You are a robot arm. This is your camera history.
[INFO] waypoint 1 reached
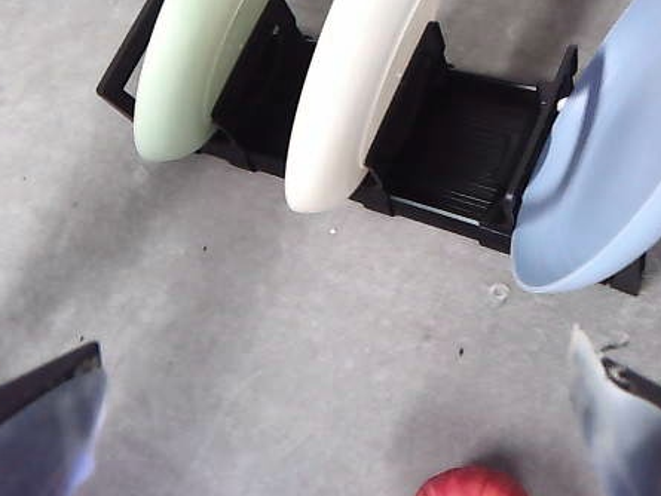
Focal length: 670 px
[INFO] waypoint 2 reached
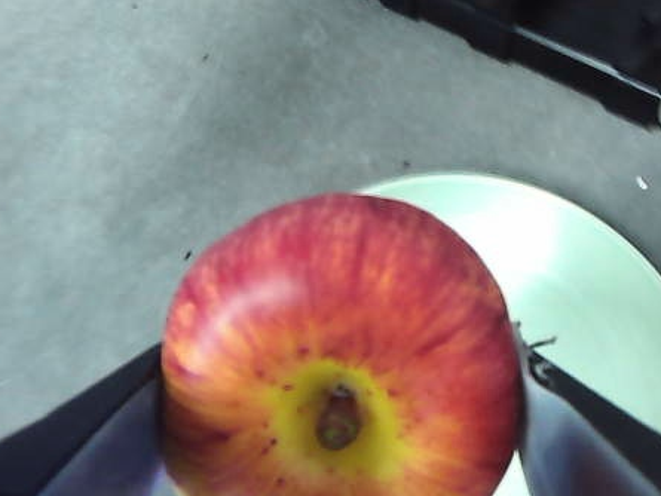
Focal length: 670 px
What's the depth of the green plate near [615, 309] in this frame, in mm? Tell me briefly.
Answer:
Roughly 270 millimetres.
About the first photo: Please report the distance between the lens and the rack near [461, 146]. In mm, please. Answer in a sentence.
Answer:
The camera is 460 millimetres from the rack near [461, 146].
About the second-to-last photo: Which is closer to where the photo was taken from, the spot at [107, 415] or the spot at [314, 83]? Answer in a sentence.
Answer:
The closer one is the spot at [314, 83].
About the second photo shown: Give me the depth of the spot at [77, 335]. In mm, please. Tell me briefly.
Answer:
350 millimetres from the camera.
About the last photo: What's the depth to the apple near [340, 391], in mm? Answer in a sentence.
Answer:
That's 113 millimetres.
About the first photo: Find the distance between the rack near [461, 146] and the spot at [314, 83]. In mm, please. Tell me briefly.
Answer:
About 185 millimetres apart.
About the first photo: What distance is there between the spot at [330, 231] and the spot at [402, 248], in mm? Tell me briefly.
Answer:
Looks like 57 millimetres.
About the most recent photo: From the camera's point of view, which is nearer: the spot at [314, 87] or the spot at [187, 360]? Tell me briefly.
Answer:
Looks like the spot at [187, 360].
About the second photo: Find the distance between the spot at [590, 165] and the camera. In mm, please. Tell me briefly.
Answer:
306 millimetres from the camera.
